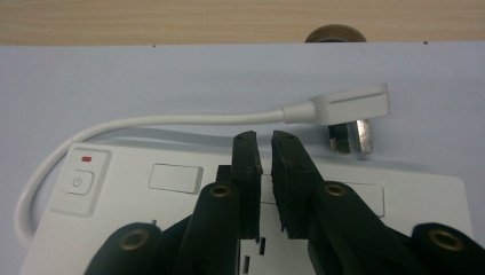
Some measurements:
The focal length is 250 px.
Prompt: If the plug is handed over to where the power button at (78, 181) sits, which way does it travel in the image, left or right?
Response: left

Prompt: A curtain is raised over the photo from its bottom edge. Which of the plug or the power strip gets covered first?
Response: the power strip

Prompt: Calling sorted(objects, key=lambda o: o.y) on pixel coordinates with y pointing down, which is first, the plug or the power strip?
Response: the plug

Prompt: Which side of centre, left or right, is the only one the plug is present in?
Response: right

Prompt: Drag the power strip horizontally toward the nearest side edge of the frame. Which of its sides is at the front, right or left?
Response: left

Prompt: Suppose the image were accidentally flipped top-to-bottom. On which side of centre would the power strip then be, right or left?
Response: left

